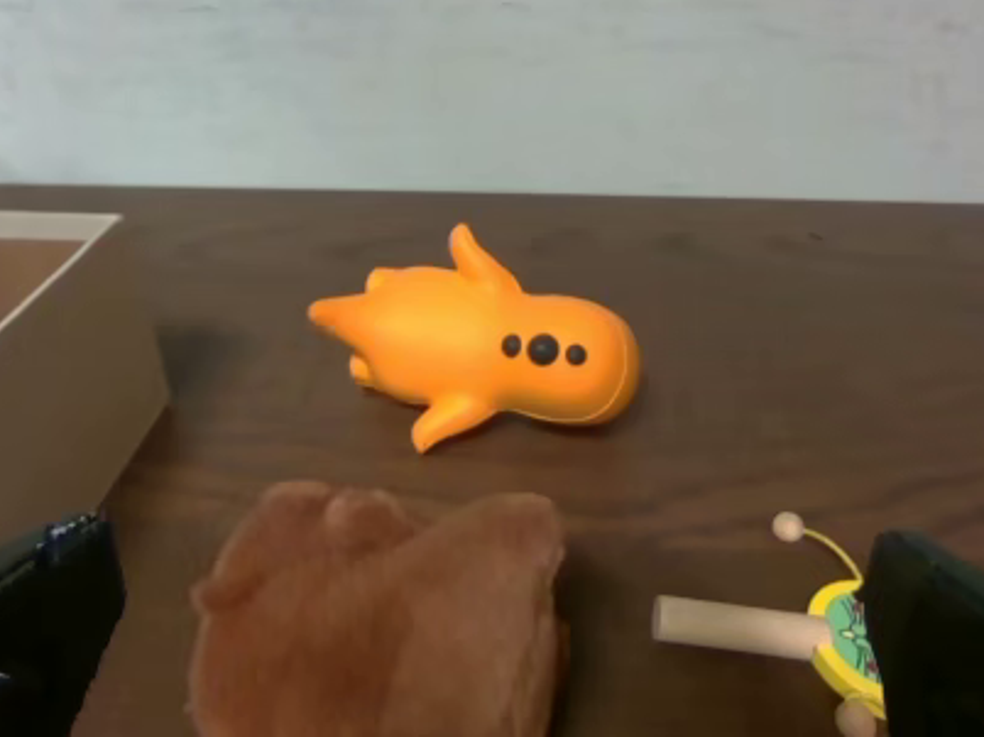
Alignment to the small yellow wooden rattle, two components please: lateral and vertical. I need it in metres. Format: JSON Use signs: + is left and up.
Answer:
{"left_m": -0.112, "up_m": -0.144}
Figure out the three-component gripper-frame offset to the brown plush toy at pixel column 380, row 628. I need it in metres. Format: JSON Count left and up and forward as positive.
Answer:
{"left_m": 0.027, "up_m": -0.093, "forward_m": 0.078}
Is the orange toy at pixel column 468, row 346 less than 0.62 meters from the gripper's fingertips? Format: JSON
Answer:
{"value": true}
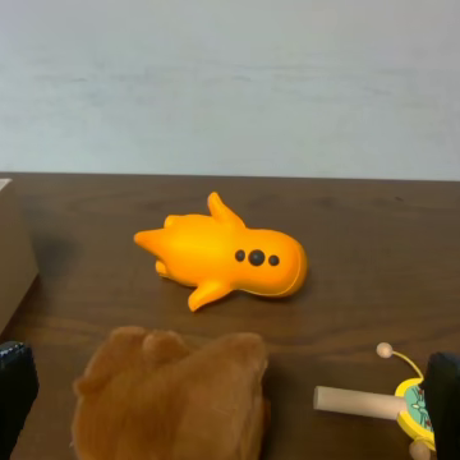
Alignment to the brown plush toy at pixel column 171, row 404, two components please: lateral and vertical. I need it in metres. Format: JSON Positive means left and up.
Answer:
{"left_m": 0.027, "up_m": -0.093}
Is the orange toy at pixel column 220, row 256 less than 0.12 meters from the gripper's fingertips? Format: JSON
Answer:
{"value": false}
